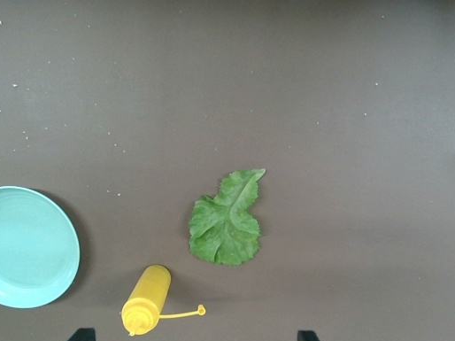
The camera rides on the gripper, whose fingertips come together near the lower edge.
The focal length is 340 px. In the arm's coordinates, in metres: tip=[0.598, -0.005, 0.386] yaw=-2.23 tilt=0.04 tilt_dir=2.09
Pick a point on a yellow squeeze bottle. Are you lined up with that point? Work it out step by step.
Yellow squeeze bottle: pixel (142, 309)
Where the gripper would land: (217, 216)
Error right in the picture ≈ -0.090 m
Error up in the picture ≈ -0.095 m
Picture right, in the arm's axes = (cos(yaw), sin(yaw)) = (cos(-2.23), sin(-2.23)) = (-0.612, -0.790)
Picture up, in the arm's axes = (-sin(yaw), cos(yaw)) = (0.790, -0.612)
Move = error right × picture right + error up × picture up = -0.090 × (-0.612, -0.790) + (-0.095) × (0.790, -0.612) = (-0.020, 0.129) m
New position = tip + move = (0.598, -0.005) + (-0.020, 0.129) = (0.578, 0.124) m
Length of the move = √((-0.020)² + 0.129²) = 0.131 m
Lined up (within 0.02 m)? 0.131 ≥ 0.02, so no
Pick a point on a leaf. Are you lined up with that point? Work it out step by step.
Leaf: pixel (223, 229)
Where the gripper would land: (217, 216)
Error right in the picture ≈ 0.010 m
Error up in the picture ≈ -0.023 m
Picture right, in the arm's axes = (cos(yaw), sin(yaw)) = (cos(-2.23), sin(-2.23)) = (-0.612, -0.790)
Picture up, in the arm's axes = (-sin(yaw), cos(yaw)) = (0.790, -0.612)
Move = error right × picture right + error up × picture up = 0.010 × (-0.612, -0.790) + (-0.023) × (0.790, -0.612) = (-0.024, 0.006) m
New position = tip + move = (0.598, -0.005) + (-0.024, 0.006) = (0.574, 0.001) m
Length of the move = √((-0.024)² + 0.006²) = 0.025 m
Lined up (within 0.02 m)? 0.025 ≥ 0.02, so no
